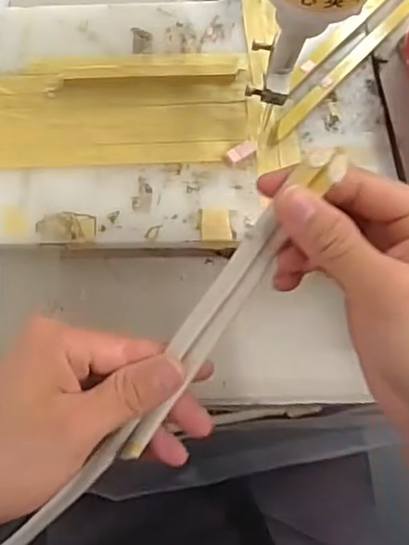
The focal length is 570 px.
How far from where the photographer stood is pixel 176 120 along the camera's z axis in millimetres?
414

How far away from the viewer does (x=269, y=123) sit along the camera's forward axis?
41.9 cm

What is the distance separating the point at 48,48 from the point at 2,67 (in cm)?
4.0

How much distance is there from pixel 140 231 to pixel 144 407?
137 millimetres

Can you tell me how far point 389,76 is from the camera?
437 mm

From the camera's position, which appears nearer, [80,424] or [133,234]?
[80,424]

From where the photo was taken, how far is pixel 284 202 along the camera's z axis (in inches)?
10.47

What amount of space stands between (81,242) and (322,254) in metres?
0.185

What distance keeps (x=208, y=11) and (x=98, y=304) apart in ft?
0.807

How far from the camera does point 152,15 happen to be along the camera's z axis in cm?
43.0

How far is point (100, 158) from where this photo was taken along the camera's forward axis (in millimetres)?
408

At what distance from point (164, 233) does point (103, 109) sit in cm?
10.5

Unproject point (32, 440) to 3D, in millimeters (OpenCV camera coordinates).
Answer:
(-76, 70, 265)

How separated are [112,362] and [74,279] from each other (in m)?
0.156

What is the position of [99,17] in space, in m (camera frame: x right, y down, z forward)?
(-0.083, -0.205, 0.425)

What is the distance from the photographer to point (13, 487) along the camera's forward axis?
0.264 meters

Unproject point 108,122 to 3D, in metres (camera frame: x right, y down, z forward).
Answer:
(-0.071, -0.111, 0.411)

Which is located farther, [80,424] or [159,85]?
[159,85]

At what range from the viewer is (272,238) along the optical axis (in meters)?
0.281

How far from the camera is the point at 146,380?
11.74 inches
